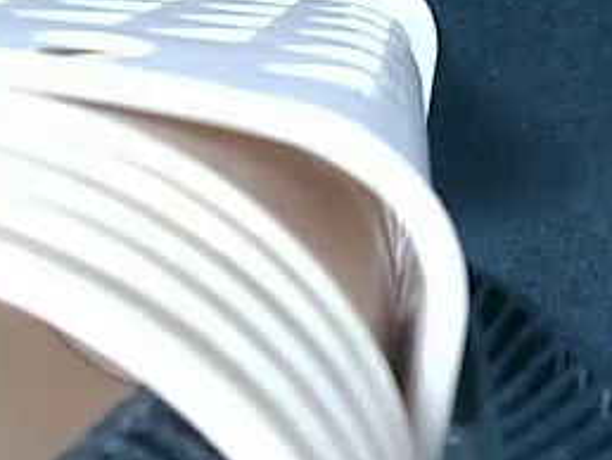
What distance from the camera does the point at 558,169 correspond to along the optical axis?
0.26 meters

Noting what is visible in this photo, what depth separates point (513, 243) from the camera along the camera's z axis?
0.27m

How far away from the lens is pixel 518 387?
11.1 centimetres

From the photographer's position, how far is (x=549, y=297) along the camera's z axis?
0.27m

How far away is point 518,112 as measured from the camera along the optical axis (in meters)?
0.26

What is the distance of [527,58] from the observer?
254 millimetres

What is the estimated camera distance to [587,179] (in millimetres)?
262

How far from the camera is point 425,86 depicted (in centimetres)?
25.5
